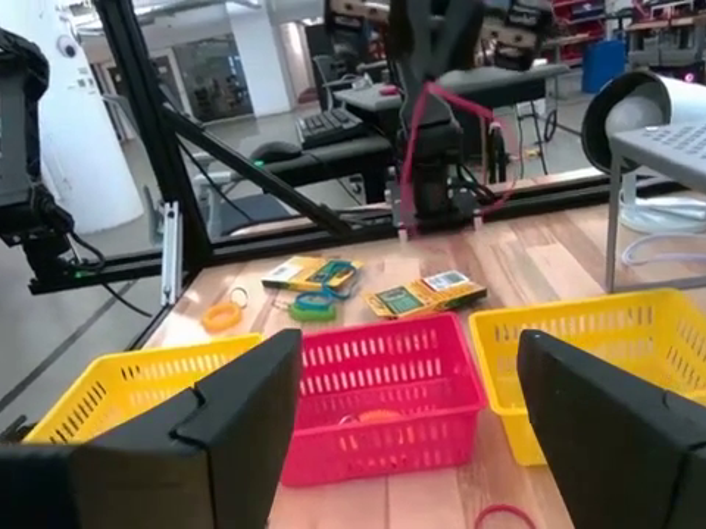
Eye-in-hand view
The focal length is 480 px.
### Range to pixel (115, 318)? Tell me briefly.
Close to 262.0cm.

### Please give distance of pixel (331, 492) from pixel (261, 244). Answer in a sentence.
I get 46.9cm.

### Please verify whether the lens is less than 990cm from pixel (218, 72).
Yes.

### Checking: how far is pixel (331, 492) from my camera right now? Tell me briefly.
Somewhere near 30.8cm.

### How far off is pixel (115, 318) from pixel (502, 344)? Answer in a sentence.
It's about 267.1cm.

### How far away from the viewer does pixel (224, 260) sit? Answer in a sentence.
I'd estimate 72.4cm.

